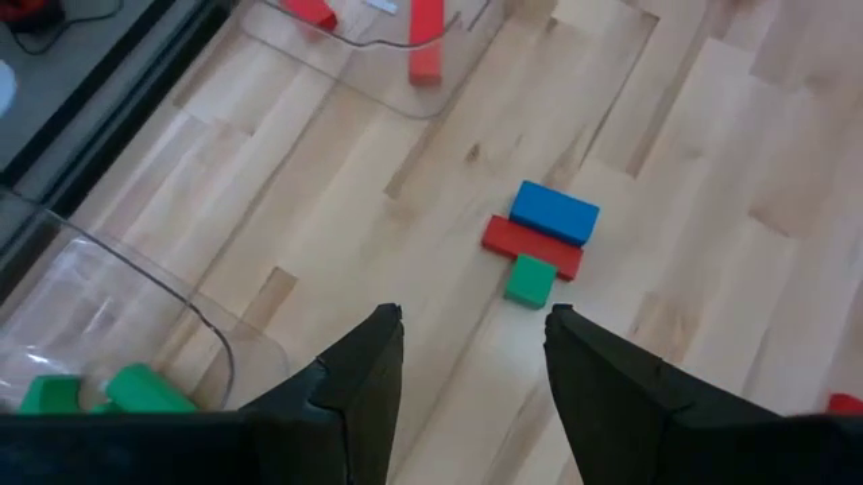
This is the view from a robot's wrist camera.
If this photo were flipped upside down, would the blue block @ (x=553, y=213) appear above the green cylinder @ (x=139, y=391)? No
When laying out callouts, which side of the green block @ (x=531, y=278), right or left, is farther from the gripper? Right
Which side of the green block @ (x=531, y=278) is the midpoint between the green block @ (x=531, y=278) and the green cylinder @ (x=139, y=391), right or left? Left
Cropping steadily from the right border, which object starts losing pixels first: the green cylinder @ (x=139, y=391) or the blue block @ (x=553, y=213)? The blue block
